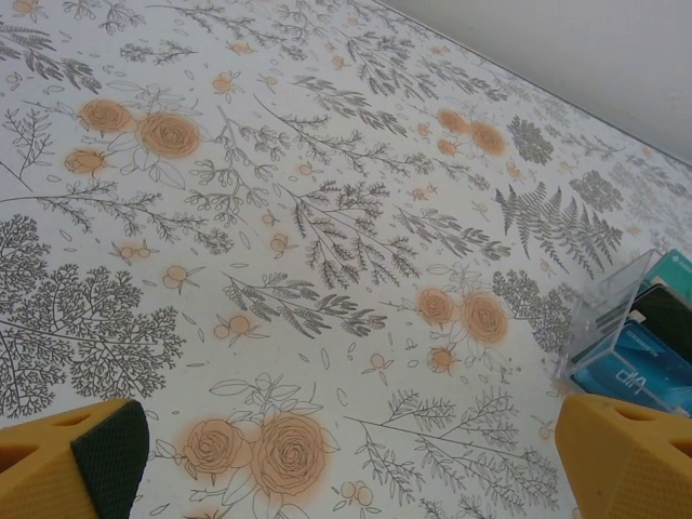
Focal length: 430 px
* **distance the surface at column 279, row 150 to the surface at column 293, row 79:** 8.1 cm.
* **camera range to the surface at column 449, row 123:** 40.8 cm.
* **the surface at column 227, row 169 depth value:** 29.7 cm.
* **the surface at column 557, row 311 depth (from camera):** 35.1 cm.
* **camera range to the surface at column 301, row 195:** 31.0 cm.
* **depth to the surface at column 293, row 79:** 35.9 cm.
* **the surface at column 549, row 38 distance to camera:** 51.3 cm.
